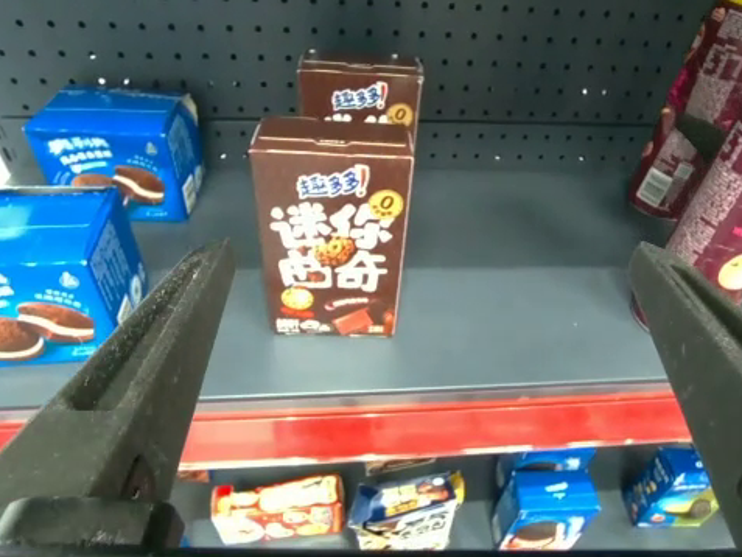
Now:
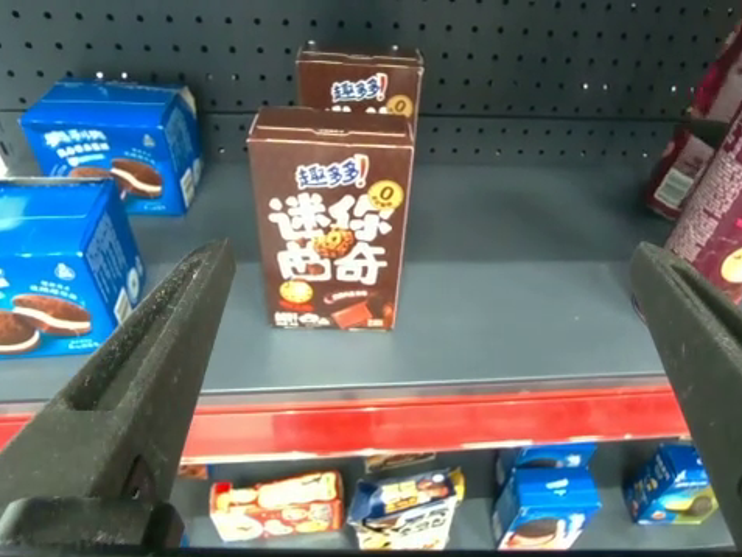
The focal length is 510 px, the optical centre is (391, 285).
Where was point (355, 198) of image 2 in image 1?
[356, 207]
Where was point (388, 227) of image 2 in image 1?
[388, 236]
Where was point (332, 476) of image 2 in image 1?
[332, 480]
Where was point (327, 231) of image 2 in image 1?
[328, 239]
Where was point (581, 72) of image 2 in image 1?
[580, 78]
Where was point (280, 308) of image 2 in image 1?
[282, 315]
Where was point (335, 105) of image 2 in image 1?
[336, 113]
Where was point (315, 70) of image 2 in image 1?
[315, 79]
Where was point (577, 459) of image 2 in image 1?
[577, 462]
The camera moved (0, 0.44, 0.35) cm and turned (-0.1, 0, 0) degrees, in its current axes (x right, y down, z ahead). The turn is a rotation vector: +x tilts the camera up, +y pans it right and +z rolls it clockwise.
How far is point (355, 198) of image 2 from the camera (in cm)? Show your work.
Same point in image 1: (356, 207)
Lens distortion: small
Without the rotation = (356, 207) rotated by (0.1, 0, 0) degrees = (356, 206)
Disparity in y = 206 - 198 = 8 px, too small to triangulate
Estimated depth ≈ 29.7 cm
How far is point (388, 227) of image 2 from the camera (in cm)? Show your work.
Same point in image 1: (388, 236)
Lens distortion: small
Without the rotation = (388, 236) rotated by (0.1, 0, 0) degrees = (388, 235)
Disparity in y = 235 - 227 = 8 px, too small to triangulate
Estimated depth ≈ 31.2 cm
